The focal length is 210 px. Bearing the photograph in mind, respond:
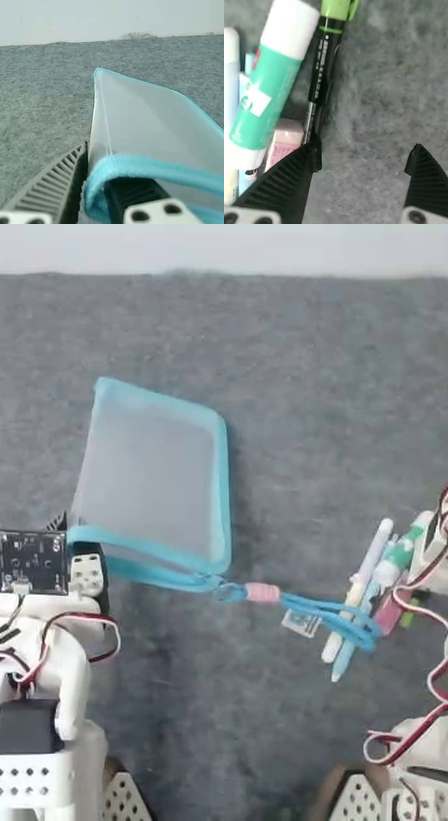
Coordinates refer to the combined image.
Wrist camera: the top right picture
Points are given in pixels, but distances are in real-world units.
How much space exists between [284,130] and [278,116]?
0.013 metres

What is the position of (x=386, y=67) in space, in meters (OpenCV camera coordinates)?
(0.027, -0.024, 0.113)

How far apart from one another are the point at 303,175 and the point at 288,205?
2.0cm

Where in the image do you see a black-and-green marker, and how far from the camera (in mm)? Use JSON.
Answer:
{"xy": [324, 70], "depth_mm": 108}

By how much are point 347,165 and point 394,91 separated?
5.8 cm

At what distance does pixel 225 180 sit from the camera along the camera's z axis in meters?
0.139

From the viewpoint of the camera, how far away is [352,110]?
4.87 inches

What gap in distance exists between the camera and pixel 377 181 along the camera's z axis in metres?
0.143

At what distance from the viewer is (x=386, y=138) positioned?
130 millimetres

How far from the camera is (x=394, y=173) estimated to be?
5.48 inches

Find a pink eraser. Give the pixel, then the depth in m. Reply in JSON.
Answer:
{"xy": [285, 143], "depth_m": 0.125}

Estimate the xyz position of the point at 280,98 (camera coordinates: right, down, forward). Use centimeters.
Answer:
(-2.8, -0.7, 10.7)

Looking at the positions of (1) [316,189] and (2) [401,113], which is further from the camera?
(1) [316,189]

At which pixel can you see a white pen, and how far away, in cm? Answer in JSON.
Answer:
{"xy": [225, 108], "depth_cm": 11.8}

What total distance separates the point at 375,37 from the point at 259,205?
0.093 metres

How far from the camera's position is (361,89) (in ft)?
0.390

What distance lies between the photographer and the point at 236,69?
0.368ft

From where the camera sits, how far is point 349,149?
13.4cm

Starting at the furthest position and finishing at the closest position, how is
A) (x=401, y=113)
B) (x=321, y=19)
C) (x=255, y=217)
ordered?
(x=401, y=113), (x=321, y=19), (x=255, y=217)

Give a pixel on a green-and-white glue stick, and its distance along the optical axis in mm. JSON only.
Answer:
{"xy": [273, 79], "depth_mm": 101}

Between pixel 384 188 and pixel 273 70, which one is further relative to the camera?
pixel 384 188
